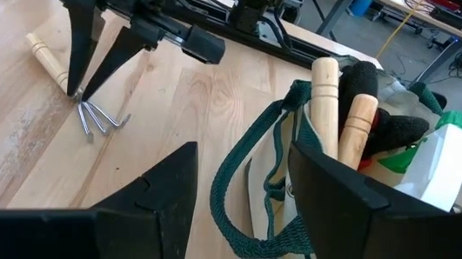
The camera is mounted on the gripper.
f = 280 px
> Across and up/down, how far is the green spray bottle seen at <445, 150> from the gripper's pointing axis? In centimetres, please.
right 11.7; down 2.2
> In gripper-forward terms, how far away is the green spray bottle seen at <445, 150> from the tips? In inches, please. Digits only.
1.6
